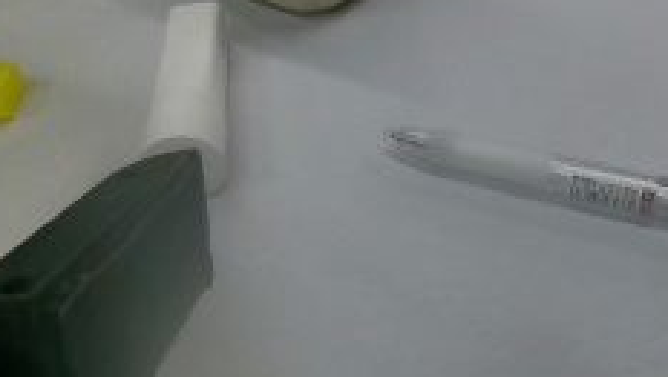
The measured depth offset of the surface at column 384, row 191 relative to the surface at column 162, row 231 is eleven centimetres.
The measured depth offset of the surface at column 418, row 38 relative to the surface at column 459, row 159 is five centimetres.
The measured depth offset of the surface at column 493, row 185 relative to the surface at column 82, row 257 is twelve centimetres.
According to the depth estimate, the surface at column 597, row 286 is fifteen centimetres from the camera.
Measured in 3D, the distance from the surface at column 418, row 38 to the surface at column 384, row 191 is eight centimetres.
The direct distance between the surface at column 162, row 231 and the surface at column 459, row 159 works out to thirteen centimetres.
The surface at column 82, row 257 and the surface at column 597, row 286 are thirteen centimetres apart.
